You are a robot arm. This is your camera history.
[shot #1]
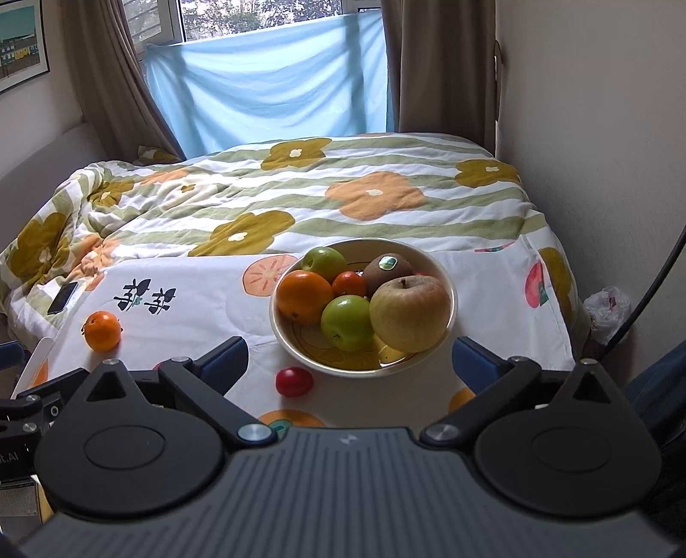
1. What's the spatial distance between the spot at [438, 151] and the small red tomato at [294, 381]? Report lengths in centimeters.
107.9
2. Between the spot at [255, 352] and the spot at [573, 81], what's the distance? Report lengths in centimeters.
107.1
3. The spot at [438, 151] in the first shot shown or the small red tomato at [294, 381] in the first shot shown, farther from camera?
spot at [438, 151] in the first shot shown
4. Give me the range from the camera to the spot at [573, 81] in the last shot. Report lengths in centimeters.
66.1
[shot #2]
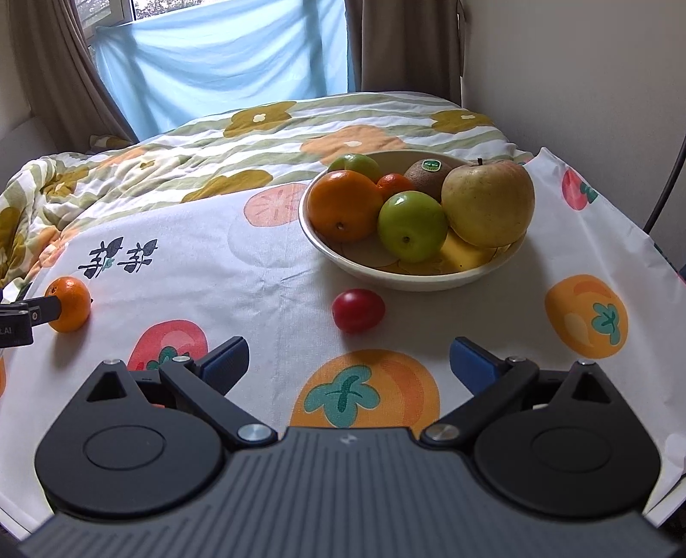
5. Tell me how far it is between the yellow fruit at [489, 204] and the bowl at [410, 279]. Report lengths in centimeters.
7.5
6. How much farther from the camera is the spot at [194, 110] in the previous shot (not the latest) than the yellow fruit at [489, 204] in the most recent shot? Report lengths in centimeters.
126.8
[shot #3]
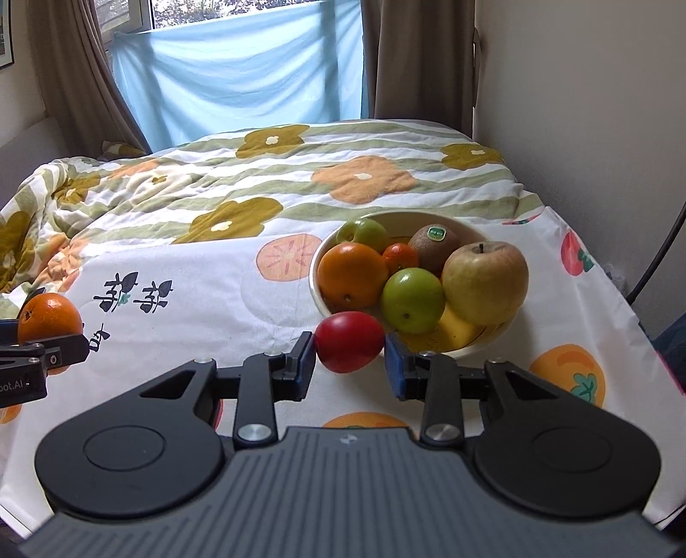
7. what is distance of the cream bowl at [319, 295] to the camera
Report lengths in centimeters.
27.0
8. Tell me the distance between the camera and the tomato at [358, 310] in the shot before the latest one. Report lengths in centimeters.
20.8
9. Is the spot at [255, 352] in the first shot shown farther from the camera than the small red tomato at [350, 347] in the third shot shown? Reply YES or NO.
YES
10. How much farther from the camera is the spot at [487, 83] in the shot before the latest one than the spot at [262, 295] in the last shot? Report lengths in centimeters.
73.8
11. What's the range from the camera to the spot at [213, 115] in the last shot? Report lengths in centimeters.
139.7
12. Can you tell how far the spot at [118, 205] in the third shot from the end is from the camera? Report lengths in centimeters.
103.9
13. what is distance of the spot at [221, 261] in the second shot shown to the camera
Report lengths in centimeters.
28.1
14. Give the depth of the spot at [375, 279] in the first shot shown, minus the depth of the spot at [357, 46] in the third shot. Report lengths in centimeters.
-93.2
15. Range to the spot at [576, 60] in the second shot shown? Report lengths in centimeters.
57.6
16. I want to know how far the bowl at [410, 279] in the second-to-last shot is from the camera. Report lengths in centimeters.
20.1
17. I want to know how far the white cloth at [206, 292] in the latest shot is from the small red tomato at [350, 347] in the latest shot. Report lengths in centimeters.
25.0
